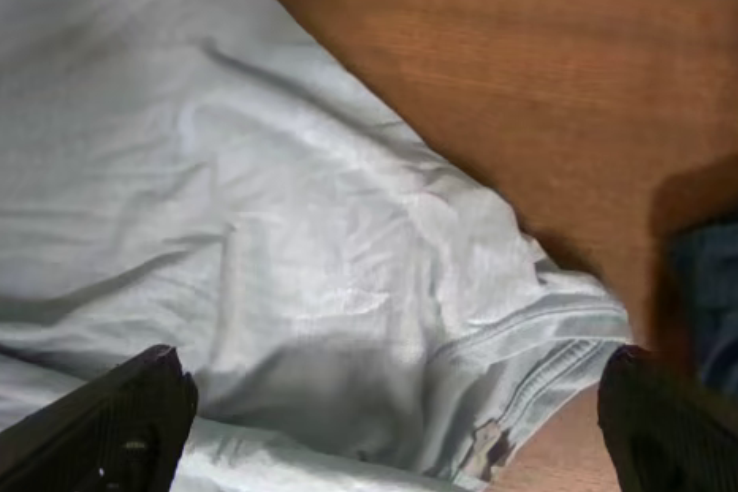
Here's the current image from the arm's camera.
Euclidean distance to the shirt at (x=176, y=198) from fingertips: 23.5 centimetres
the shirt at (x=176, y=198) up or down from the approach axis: down
